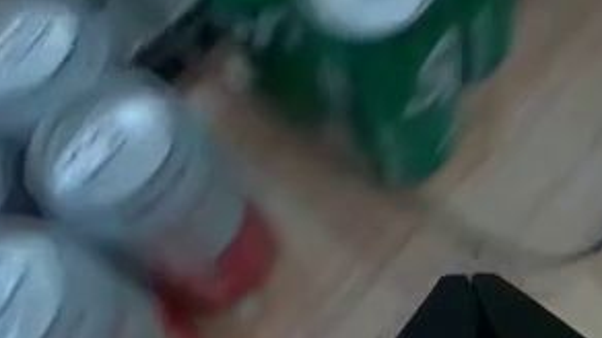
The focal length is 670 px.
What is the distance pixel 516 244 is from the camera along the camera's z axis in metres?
0.329

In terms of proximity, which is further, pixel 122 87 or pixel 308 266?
pixel 308 266

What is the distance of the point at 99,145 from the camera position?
10.11 inches

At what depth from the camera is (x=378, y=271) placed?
1.116ft

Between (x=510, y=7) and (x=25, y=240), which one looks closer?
(x=25, y=240)

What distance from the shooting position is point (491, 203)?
34.2cm

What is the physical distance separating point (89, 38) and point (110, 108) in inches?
1.68

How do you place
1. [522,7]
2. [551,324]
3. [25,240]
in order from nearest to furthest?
[551,324]
[25,240]
[522,7]

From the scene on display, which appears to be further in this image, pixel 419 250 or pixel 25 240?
pixel 419 250

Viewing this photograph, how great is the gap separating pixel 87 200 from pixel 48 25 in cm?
8.7

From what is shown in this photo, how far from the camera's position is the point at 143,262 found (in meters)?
0.277

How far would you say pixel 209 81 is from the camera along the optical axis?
422 millimetres

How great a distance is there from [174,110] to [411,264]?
0.147 meters

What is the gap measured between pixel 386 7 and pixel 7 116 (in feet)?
0.505

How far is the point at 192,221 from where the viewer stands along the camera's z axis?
0.272 metres

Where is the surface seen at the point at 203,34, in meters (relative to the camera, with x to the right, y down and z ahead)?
(-0.058, -0.082, 0.423)

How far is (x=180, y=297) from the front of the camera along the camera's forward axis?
12.45 inches

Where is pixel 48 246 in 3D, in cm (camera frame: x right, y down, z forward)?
(-8.5, 2.7, 24.2)

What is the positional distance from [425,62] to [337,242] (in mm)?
122

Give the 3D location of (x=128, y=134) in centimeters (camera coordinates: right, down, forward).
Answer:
(-6.2, -1.2, 25.7)

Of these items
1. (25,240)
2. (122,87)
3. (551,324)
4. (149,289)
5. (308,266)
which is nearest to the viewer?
(551,324)

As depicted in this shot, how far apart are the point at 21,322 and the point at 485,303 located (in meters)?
0.185

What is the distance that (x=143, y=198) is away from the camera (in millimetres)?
250
